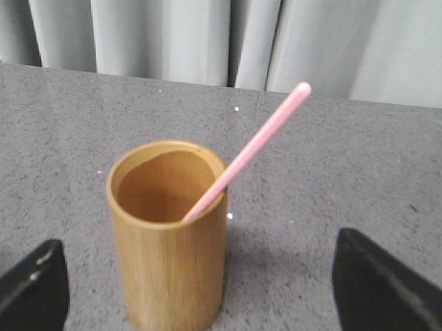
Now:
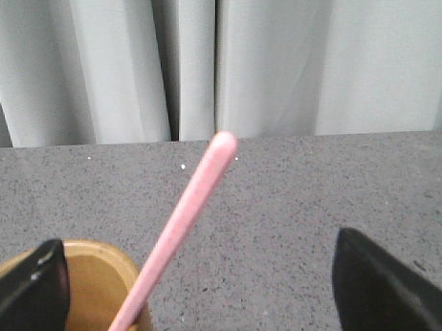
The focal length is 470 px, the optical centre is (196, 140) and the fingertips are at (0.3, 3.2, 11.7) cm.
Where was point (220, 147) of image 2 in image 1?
[302, 89]
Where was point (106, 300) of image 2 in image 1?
[194, 183]
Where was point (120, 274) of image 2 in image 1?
[210, 166]
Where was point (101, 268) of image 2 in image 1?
[196, 161]
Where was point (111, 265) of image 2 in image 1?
[205, 160]
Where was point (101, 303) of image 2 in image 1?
[190, 185]
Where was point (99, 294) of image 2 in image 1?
[190, 178]
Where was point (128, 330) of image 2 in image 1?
[220, 194]
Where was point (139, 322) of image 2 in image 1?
[225, 193]
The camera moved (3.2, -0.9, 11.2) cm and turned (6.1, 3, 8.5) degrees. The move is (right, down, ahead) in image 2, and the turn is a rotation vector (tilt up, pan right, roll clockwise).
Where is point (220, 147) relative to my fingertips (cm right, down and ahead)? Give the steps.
In image 1: (302, 89)
Lens distortion: small
Without the rotation = (302, 89) rotated by (-6.1, -3, -8.5) degrees = (271, 126)
Shift in x = 271 − 220 = 51 px
Pixels from centre = 271 − 196 = 75 px
Depth = (focal length × move right − pixels from centre × move ahead) / shift = (470 × 3.2 − 75 × 11.2) / 51 = (1504 − 840) / 51 = 664 / 51 = 13.0 cm
Right of the camera = (x − centre x) × depth / focal length = (220 − 196) × 13.0 / 470 = 0.7 cm
Down from the camera = (y − centre y) × depth / focal length = (147 − 140) × 13.0 / 470 = 0.2 cm
Offset = (right, down, depth) − fingertips = (0.7, 0.2, 13.0) − (0.3, 3.2, 11.7) = (0.4, -3.0, 1.3) cm
Would closing now pinch that exact spot? no
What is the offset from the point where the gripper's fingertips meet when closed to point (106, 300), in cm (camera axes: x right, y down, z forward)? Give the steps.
In image 1: (194, 183)
Lens distortion: small
Without the rotation = (194, 183) rotated by (-6.1, -3, -8.5) degrees = (179, 236)
Shift in x = 179 − 106 = 73 px
Pixels from centre = 179 − 196 = -17 px
Depth = (focal length × move right − pixels from centre × move ahead) / shift = (470 × 3.2 − (-17) × 11.2) / 73 = (1504 − (-190.4)) / 73 = 1694.4 / 73 = 23.2 cm
Right of the camera = (x − centre x) × depth / focal length = (106 − 196) × 23.2 / 470 = -4.4 cm
Down from the camera = (y − centre y) × depth / focal length = (300 − 140) × 23.2 / 470 = 7.9 cm
Offset = (right, down, depth) − fingertips = (-4.4, 7.9, 23.2) − (0.3, 3.2, 11.7) = (-4.7, 4.7, 11.5) cm
Would closing now pinch that exact spot? no
